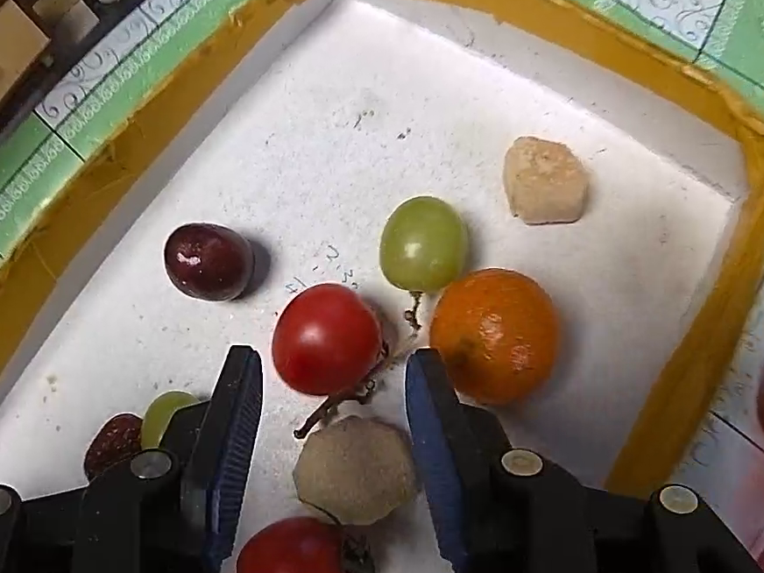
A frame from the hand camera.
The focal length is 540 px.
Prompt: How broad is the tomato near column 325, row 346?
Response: 3.2 cm.

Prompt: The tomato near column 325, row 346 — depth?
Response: 14.3 cm.

